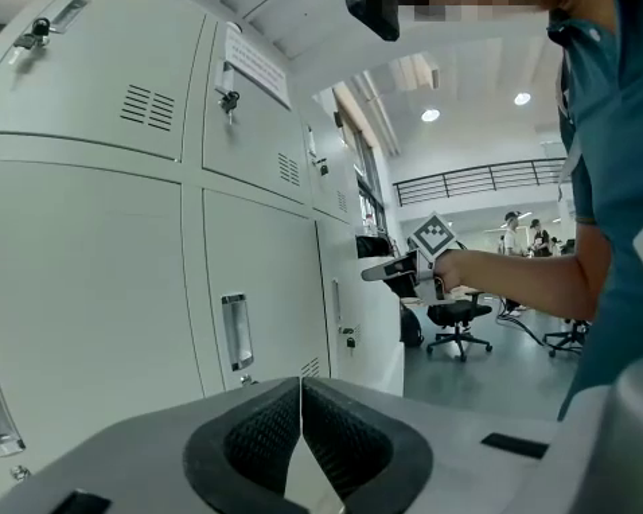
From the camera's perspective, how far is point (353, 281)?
677 mm

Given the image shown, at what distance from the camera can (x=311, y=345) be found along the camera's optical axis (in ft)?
1.35

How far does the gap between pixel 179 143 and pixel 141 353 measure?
257mm

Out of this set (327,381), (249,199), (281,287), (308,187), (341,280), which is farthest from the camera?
(341,280)

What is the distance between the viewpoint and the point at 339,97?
13.734ft

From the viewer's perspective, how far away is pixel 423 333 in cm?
252.9

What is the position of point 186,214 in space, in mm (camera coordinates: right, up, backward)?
(-162, 55, -214)

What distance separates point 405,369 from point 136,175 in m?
2.23

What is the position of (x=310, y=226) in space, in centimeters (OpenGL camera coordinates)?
(-2.6, 7.2, -47.5)

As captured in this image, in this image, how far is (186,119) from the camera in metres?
0.22

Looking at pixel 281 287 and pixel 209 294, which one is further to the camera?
pixel 281 287

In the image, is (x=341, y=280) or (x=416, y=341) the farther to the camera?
(x=416, y=341)

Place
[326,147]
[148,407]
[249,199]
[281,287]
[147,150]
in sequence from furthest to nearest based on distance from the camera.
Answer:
1. [326,147]
2. [281,287]
3. [249,199]
4. [147,150]
5. [148,407]

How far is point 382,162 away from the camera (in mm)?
6104

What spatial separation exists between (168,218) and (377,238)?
2.515 ft

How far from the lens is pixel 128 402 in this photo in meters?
0.12

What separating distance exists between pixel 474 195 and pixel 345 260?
7360 mm

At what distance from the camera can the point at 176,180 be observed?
20.7 cm

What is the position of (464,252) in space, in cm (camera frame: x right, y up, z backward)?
(25.7, 1.3, -33.1)

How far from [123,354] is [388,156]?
7771mm

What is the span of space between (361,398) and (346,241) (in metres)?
0.61

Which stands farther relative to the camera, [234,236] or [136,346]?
[234,236]

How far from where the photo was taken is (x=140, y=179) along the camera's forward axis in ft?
0.55
